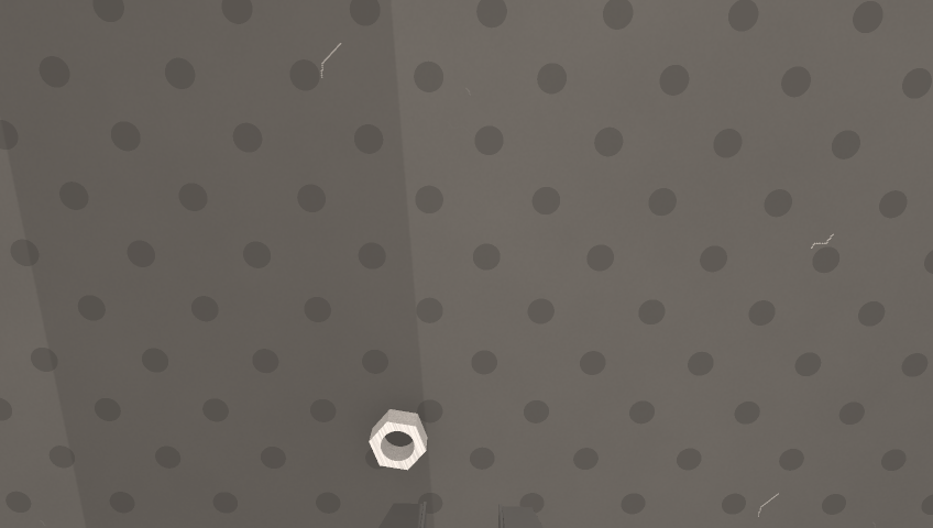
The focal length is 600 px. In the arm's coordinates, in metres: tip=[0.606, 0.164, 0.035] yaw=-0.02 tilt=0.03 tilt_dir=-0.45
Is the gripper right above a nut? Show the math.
Nut: pixel (395, 452)
Spot straight below the gripper: (461, 430)
Offset right in the image ≈ -0.017 m
Offset up in the image ≈ -0.005 m
Image right, in the arm's axes = (cos(yaw), sin(yaw)) = (cos(-0.02), sin(-0.02)) = (1.000, -0.020)
Image up, in the arm's axes = (-sin(yaw), cos(yaw)) = (0.020, 1.000)
Move = offset right * image right + offset up * image up = -0.017 * (1.000, -0.020) + (-0.005) * (0.020, 1.000) = (-0.017, -0.005) m
Target = tip + move = (0.606, 0.164) + (-0.017, -0.005) = (0.589, 0.159) m
Distance to move = sqrt((-0.017)^2 + (-0.005)^2) = 0.018 m
Lined up (within 0.02 m)? 0.018 < 0.02, so yes
